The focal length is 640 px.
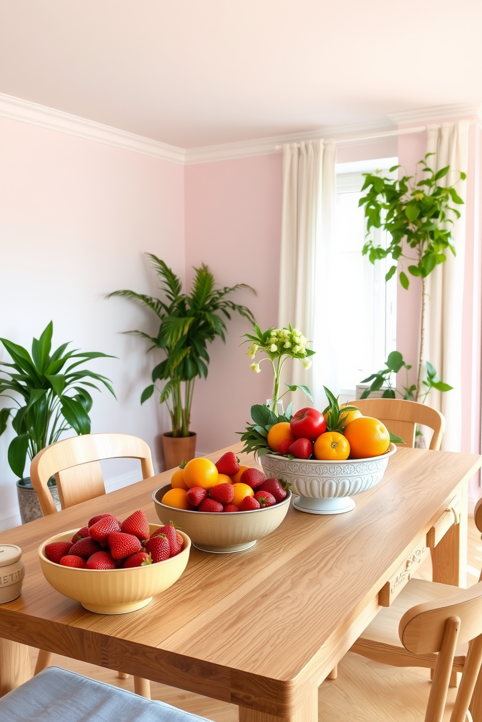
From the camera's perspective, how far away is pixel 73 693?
1.34 metres

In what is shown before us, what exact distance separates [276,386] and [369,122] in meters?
2.97

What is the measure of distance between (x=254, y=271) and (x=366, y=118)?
138 cm

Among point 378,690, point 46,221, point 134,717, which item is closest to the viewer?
point 134,717

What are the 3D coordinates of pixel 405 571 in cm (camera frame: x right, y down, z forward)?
(37, 47, 143)

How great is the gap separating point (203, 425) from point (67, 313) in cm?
162

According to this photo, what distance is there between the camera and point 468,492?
407 cm

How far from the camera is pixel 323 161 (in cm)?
446

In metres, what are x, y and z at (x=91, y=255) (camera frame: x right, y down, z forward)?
(-1.02, -0.72, 4.36)

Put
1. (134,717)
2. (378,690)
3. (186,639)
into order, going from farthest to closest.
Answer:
(378,690) → (134,717) → (186,639)

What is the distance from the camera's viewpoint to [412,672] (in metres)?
2.34

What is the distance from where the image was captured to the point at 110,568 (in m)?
1.05

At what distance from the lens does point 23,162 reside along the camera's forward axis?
3.84 m

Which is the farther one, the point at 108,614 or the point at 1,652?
the point at 1,652

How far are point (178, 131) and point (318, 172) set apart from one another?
1.02 m

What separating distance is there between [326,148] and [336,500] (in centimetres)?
333

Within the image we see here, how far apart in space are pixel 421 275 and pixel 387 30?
1459 millimetres

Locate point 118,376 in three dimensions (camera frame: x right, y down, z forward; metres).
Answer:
(-0.89, 0.11, 4.67)

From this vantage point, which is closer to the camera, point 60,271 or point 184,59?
point 184,59

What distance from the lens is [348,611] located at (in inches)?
43.9

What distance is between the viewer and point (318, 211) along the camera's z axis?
447cm

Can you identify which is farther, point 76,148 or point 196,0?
point 76,148

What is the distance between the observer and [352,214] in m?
4.83
